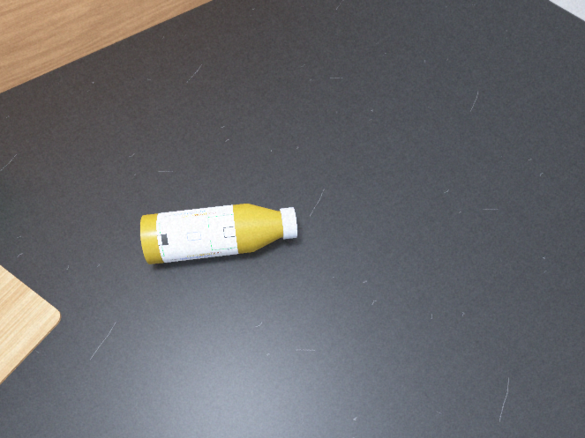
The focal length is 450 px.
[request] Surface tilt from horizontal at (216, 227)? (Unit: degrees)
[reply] 22 degrees
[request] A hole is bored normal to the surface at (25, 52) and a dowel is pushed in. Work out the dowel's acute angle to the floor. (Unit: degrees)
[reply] 0 degrees
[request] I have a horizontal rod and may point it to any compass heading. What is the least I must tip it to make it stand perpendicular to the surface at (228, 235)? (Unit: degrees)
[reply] 47 degrees
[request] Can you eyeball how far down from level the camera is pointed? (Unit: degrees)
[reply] 58 degrees
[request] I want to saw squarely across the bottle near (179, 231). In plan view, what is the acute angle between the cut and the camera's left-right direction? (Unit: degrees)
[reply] 79 degrees
